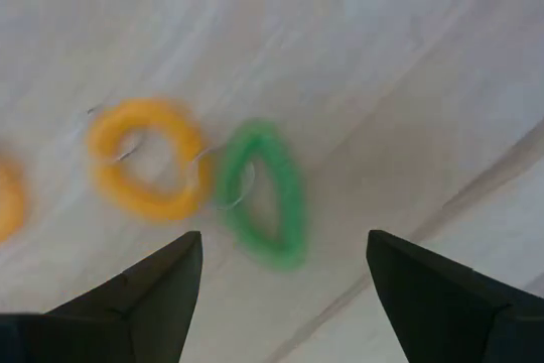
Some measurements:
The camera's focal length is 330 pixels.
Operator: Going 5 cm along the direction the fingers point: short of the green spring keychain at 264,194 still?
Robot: no
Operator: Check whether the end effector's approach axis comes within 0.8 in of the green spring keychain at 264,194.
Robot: yes
